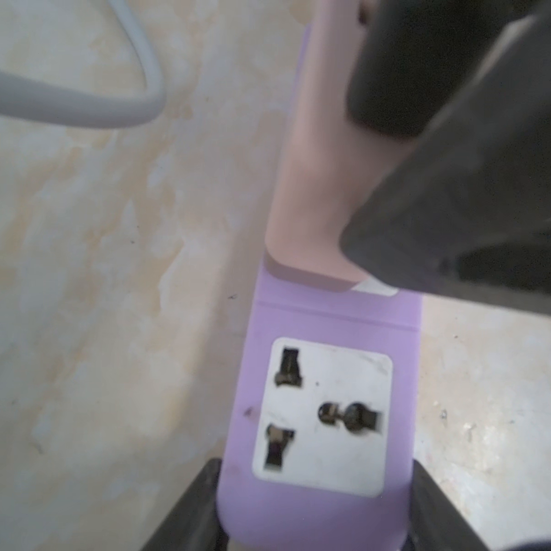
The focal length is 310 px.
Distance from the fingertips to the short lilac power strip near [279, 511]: 2.8 cm.
